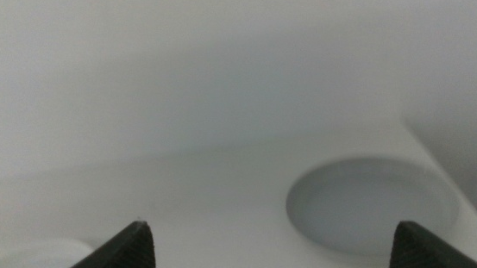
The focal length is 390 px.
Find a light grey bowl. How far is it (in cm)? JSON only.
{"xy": [368, 203], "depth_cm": 44.0}
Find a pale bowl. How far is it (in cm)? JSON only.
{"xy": [28, 256], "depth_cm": 45.9}
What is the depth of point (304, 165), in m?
0.53
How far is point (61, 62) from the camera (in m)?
0.58
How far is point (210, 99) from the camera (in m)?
0.61
